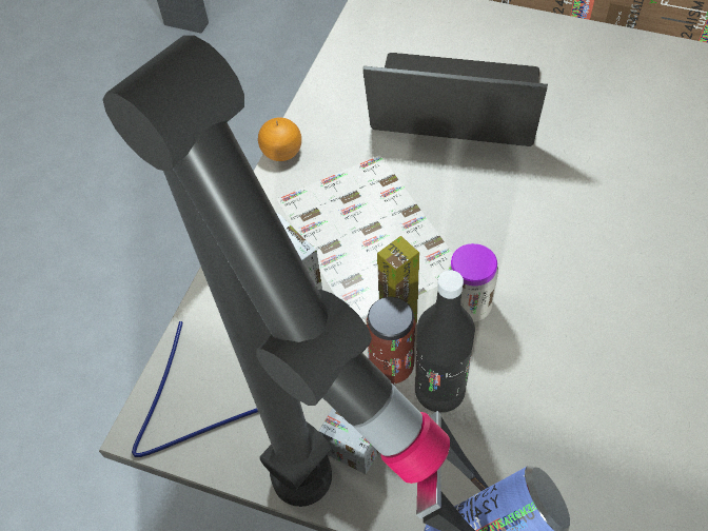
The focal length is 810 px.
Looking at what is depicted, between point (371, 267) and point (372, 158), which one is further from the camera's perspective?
point (372, 158)

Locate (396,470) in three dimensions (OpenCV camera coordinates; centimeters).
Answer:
(3.6, 17.4, 68.5)

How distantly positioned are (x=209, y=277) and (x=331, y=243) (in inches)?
26.77

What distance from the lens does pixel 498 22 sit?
5.481 ft

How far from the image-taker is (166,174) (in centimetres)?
59.4

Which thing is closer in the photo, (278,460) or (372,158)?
(278,460)

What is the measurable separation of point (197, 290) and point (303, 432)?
42.7 cm

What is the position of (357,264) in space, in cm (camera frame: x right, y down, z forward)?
(0.6, -0.1, 134.6)

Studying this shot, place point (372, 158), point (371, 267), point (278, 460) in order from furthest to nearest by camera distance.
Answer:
point (372, 158)
point (371, 267)
point (278, 460)

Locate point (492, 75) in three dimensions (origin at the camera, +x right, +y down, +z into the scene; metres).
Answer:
(0.270, -0.371, 1.567)

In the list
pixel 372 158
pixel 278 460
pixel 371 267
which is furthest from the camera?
pixel 372 158

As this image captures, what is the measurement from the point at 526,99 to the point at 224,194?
884 millimetres

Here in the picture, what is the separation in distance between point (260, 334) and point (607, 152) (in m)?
0.920

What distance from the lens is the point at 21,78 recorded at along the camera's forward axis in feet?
8.436

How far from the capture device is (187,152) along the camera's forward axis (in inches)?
21.59

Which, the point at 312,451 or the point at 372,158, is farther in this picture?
the point at 372,158

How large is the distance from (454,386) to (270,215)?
604 mm

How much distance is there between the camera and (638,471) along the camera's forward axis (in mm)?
1127

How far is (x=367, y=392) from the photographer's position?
25.71 inches

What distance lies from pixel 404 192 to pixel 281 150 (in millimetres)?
229

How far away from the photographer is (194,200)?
0.578 metres

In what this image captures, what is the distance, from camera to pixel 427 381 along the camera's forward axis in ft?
3.688

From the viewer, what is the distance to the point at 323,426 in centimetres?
110.3
